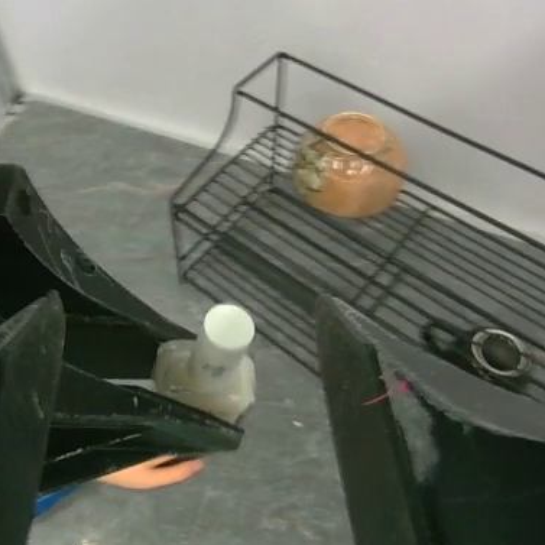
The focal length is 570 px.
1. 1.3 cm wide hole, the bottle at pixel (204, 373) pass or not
No.
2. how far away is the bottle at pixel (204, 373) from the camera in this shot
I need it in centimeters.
18.5 cm.
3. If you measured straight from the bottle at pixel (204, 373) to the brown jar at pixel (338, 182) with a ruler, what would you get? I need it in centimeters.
44.4 cm.
